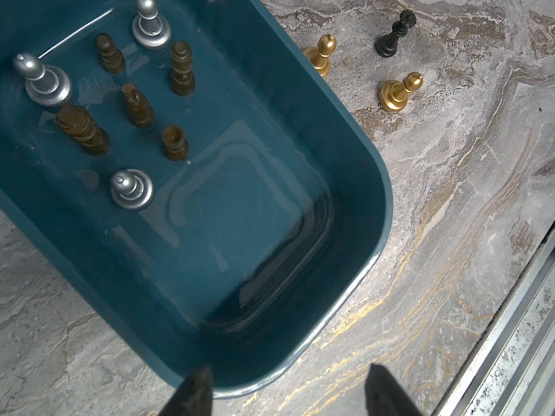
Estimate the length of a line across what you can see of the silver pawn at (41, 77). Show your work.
Actual size ≈ 2.2 cm
Opposite edges: (31, 98), (48, 65)
Size in the image = √((48 - 31)² + (98 - 65)²) = 37 px
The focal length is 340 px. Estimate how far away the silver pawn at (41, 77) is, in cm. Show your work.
Distance from the camera = focal length × actual size / size in the image = 340 × 2.2 / 37 = 20.2 cm
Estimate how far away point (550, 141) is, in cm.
33.1
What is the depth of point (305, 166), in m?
0.254
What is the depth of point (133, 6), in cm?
23.3
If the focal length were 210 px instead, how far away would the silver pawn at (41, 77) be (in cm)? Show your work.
Distance from the camera = focal length × actual size / size in the image = 210 × 2.2 / 37 = 12.5 cm
